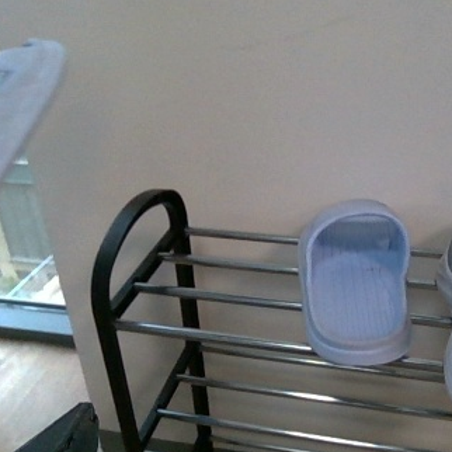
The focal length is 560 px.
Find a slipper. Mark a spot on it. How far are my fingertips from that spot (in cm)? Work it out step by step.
Where the fingertips would meet: pixel (327, 423), depth ≈ 10.0 cm
Slipper: pixel (354, 247), depth ≈ 50.8 cm
Forward = object depth − fingertip depth = 50.8 − 10.0 = 40.8 cm
Right of the fingertips ≈ 5.6 cm
Down from the fingertips ≈ -6.8 cm
Distance = √(forward² + right² + down²) = √(40.8² + 5.6² + (-6.8)²) = 41.7 cm
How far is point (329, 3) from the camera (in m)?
0.461
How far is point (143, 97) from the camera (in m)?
0.529
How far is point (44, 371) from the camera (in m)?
1.313
